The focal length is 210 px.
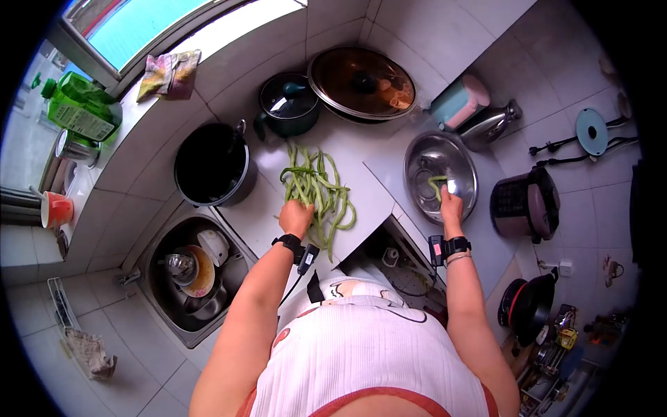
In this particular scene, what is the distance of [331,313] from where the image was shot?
0.26m

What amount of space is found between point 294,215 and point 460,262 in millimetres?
394

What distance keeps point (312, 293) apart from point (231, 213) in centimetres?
36.6

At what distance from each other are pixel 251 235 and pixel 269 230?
0.06 m

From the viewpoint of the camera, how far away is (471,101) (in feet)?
1.49

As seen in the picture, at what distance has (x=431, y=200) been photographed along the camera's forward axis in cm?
64.8

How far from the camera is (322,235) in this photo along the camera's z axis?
602 millimetres

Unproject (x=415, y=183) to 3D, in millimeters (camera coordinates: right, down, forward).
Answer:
(312, -102, 656)

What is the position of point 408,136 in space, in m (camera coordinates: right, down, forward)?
(0.335, -0.298, 0.736)

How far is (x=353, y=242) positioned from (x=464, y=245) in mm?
344

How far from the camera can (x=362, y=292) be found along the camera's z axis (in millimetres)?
424

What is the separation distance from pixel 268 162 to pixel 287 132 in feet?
2.97

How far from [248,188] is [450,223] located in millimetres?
561

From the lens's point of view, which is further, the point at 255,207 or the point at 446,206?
the point at 255,207

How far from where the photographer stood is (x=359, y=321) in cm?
24.8

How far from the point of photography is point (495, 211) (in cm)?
61.7

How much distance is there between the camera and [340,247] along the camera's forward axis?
0.64m

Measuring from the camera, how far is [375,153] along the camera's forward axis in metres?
0.69

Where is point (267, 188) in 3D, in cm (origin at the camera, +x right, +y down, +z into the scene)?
(-16.6, -7.9, 63.4)

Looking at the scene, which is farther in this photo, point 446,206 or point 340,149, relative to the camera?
point 340,149
